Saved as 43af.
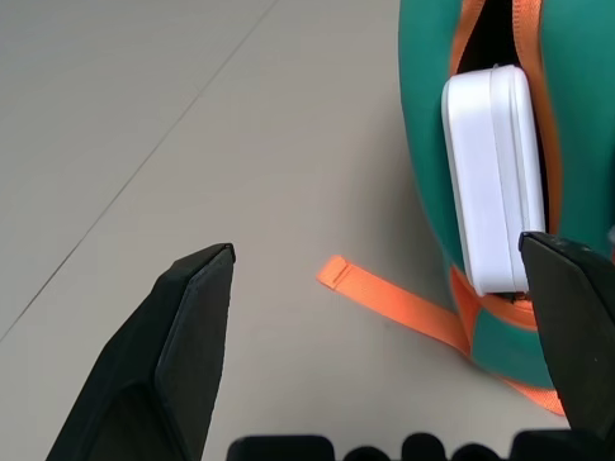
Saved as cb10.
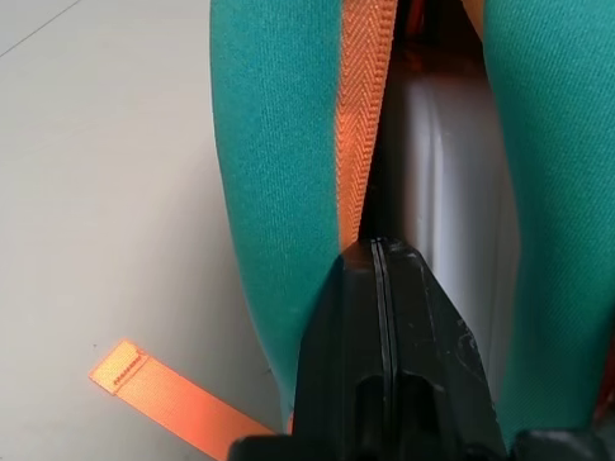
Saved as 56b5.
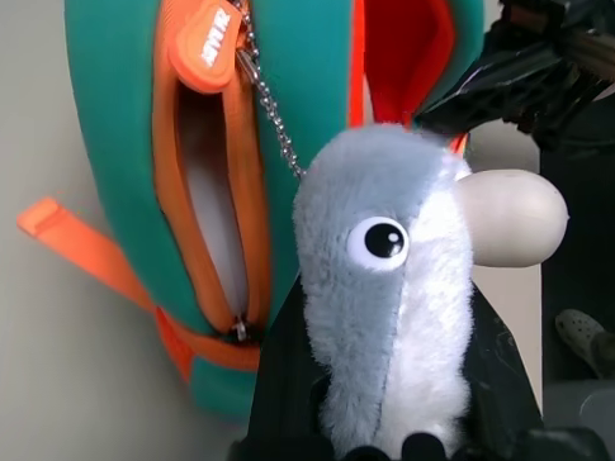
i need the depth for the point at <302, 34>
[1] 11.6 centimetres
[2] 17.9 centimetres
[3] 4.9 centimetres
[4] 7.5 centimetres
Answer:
[1]
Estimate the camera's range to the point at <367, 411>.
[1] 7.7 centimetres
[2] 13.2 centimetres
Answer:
[1]
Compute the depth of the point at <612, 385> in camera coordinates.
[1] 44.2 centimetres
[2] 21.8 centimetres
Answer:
[1]
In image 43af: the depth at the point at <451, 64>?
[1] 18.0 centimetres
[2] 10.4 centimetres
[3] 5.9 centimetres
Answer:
[1]
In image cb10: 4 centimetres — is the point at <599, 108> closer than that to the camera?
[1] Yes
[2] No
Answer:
[2]
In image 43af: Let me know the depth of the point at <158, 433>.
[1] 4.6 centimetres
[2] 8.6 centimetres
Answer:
[2]
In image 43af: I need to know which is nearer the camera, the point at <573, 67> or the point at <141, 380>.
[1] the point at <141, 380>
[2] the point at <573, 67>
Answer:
[1]
